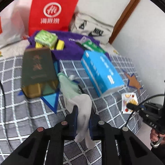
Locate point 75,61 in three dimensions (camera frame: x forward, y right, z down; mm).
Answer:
(288, -25, -80)

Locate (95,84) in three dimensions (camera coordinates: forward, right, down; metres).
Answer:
(0.234, 0.040, 0.006)

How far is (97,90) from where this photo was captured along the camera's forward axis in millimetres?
229

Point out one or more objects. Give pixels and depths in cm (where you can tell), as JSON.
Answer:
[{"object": "dark green box", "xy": [37, 68], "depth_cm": 14.0}, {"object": "white glove", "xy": [79, 101]}, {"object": "checked bedcover", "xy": [19, 108], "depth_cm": 12.9}]

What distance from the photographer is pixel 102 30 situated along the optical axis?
0.435m

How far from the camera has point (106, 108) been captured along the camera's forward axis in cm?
21.8

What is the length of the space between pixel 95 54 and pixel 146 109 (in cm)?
24.2

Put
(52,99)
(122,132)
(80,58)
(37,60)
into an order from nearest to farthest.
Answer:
(122,132), (37,60), (52,99), (80,58)

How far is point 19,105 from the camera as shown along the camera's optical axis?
133mm

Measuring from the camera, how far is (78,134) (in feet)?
0.281

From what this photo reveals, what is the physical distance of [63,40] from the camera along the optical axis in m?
0.351

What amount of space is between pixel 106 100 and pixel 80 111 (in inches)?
6.08

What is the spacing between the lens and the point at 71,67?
26.2 cm

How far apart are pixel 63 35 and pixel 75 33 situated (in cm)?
7.4

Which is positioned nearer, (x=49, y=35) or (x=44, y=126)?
(x=44, y=126)

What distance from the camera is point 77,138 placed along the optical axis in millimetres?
87

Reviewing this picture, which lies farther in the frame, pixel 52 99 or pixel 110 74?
pixel 110 74

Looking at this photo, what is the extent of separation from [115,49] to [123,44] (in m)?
0.170
